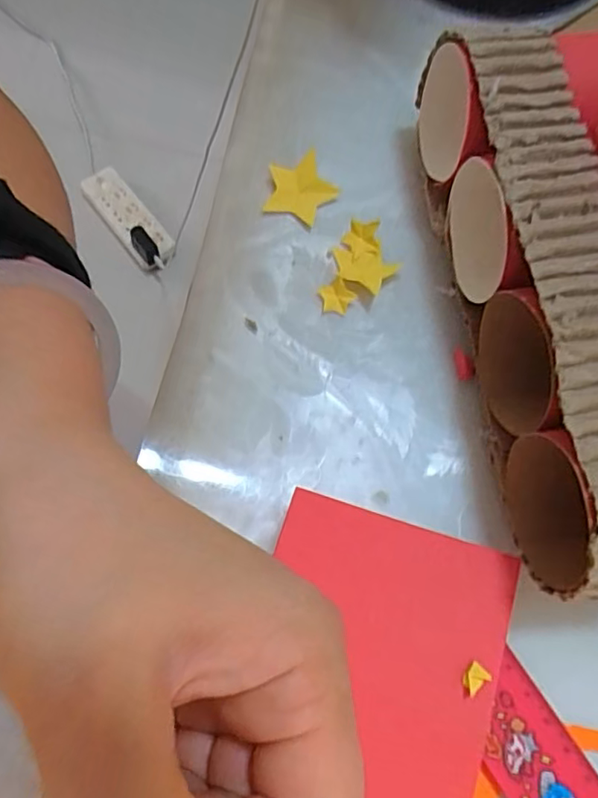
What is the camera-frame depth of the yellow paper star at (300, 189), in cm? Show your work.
Edges: (309, 150), (309, 228)
Real size across the view: about 3.5 cm
Apparent size = 228 - 150 = 78 px
Focal length: about 590 px
Depth = focal length * real size / apparent size = 590 * 3.5 / 78 = 26.5 cm
